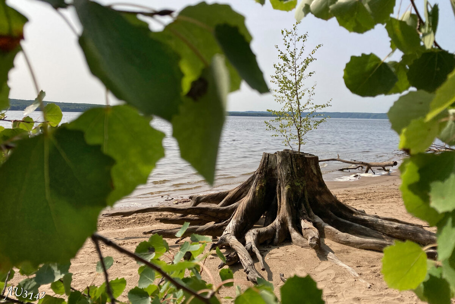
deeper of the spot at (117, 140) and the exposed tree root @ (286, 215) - the exposed tree root @ (286, 215)
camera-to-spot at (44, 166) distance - 47.4 cm
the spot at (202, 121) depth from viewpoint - 44.5 cm
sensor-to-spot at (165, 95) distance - 43.4 cm
